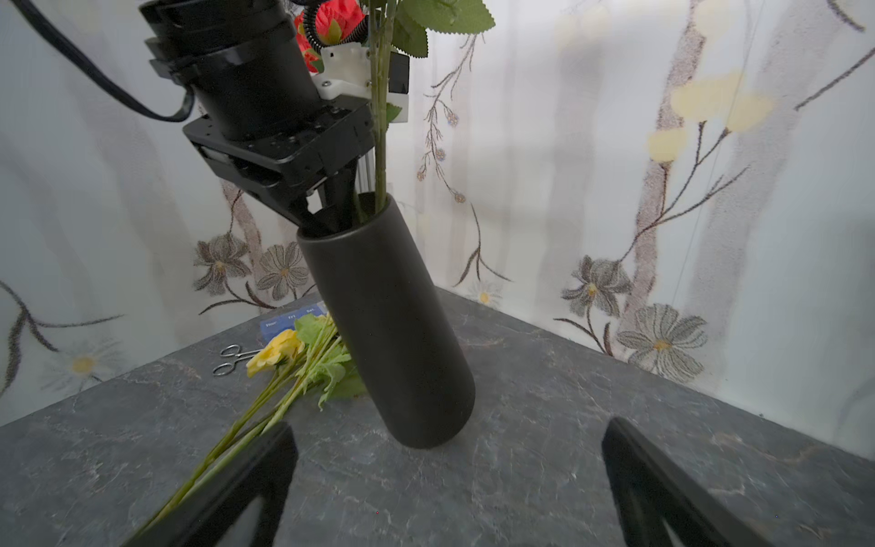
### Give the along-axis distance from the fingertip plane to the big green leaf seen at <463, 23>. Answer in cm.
It's 23.5 centimeters.

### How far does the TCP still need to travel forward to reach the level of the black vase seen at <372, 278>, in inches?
4.9 inches or so.

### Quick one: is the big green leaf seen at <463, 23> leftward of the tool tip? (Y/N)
N

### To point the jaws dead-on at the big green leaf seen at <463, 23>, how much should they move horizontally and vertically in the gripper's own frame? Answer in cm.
Move 1.3 centimeters to the right and 13.8 centimeters up.

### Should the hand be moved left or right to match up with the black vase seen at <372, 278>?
Left, no doubt.

